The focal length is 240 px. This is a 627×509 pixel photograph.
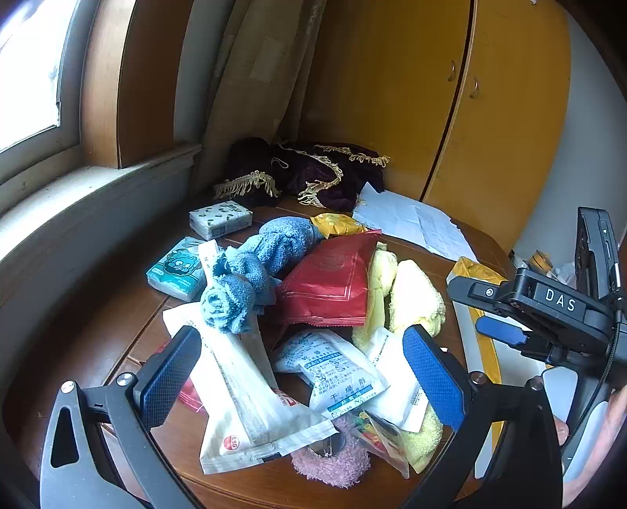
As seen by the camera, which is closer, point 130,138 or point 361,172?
point 130,138

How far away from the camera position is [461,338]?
0.232 meters

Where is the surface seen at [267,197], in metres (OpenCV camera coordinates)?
(-0.057, -0.099, 0.389)

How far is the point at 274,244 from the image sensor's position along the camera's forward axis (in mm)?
227

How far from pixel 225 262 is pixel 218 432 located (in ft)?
0.306

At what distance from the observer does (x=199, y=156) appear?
13.75 inches

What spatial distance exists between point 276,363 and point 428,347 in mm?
116

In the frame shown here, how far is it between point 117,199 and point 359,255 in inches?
10.43

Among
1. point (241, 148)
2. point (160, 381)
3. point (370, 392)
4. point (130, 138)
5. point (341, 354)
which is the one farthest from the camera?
point (241, 148)

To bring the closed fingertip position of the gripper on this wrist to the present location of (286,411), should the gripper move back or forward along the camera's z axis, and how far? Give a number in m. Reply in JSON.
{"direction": "back", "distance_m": 0.024}

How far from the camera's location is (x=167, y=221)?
0.307m

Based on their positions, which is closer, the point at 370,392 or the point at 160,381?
the point at 160,381

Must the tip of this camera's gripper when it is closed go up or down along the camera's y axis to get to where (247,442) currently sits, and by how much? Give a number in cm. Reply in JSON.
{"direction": "down", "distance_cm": 5.6}

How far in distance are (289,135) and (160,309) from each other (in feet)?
1.816

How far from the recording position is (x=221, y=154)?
37.4 centimetres

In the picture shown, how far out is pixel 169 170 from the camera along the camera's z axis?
11.11 inches

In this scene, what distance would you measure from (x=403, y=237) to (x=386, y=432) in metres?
0.349

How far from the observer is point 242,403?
105mm

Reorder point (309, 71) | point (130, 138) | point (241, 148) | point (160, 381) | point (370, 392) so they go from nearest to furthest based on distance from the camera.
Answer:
point (160, 381) → point (370, 392) → point (130, 138) → point (241, 148) → point (309, 71)

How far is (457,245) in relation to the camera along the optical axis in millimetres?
456

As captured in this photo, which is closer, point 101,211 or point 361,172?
point 101,211

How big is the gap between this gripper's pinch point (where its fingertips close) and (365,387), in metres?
0.074

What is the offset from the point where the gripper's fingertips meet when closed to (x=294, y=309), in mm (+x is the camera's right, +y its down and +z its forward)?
(-5, 6, 54)

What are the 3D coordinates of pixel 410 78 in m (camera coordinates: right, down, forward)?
(0.284, -0.469, 0.455)

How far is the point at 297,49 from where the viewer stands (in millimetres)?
366

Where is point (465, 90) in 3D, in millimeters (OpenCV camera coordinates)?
(431, -439, 407)
